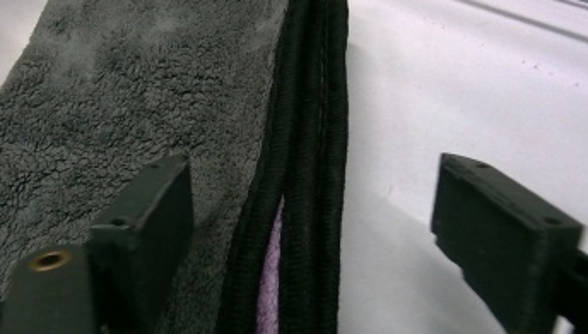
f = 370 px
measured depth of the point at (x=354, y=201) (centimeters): 13
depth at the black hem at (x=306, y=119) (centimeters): 13
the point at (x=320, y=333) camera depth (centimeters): 10
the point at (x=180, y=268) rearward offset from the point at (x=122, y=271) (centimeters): 3
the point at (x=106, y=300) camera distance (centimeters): 7
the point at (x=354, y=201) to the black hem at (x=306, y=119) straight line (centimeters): 3
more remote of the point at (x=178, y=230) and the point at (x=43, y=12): point at (x=43, y=12)
